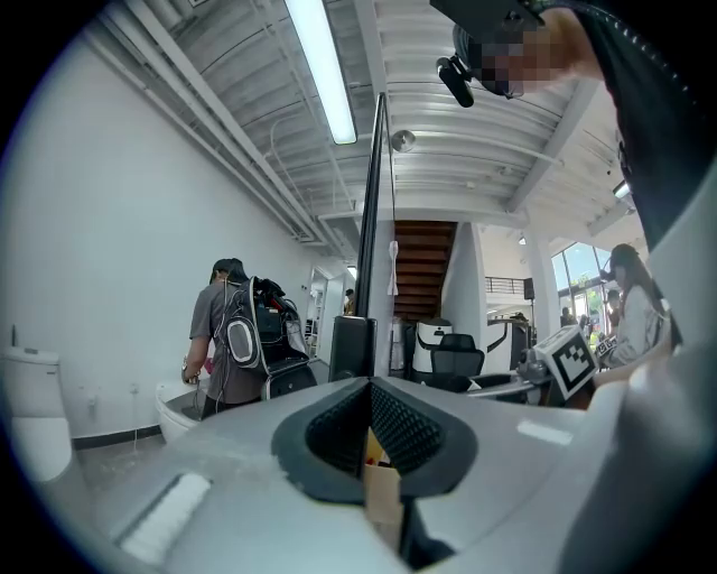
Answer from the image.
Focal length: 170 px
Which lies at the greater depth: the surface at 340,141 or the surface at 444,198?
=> surface at 444,198
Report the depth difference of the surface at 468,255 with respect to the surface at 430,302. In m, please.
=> -1.24
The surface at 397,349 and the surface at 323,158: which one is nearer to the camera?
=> surface at 323,158
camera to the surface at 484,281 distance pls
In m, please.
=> 1.80
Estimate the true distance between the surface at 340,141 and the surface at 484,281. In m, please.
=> 2.11
